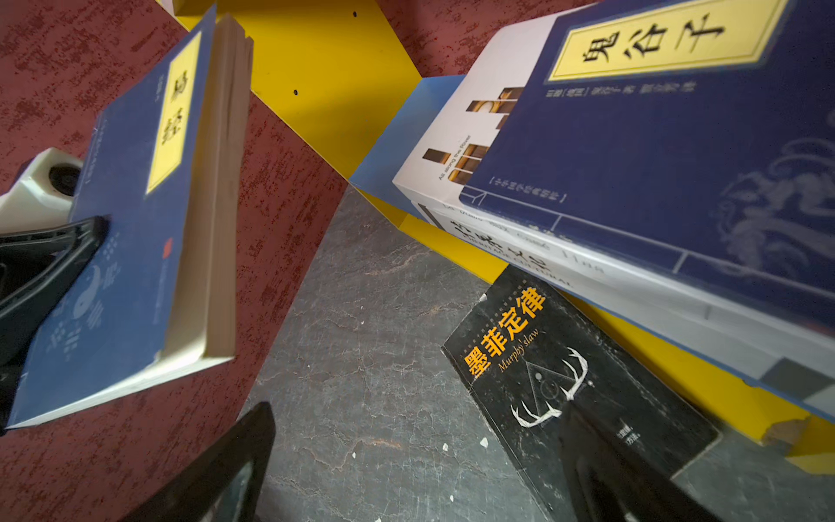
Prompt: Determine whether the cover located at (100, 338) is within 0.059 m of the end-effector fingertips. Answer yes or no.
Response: no

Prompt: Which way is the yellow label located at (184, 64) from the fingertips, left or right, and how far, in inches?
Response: left by 5.0 in

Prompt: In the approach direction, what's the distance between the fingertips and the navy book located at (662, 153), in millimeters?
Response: 69 mm

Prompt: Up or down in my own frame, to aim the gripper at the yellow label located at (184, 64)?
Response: up

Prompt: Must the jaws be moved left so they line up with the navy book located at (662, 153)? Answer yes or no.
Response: no

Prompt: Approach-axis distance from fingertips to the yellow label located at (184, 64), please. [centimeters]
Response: 13.2 cm

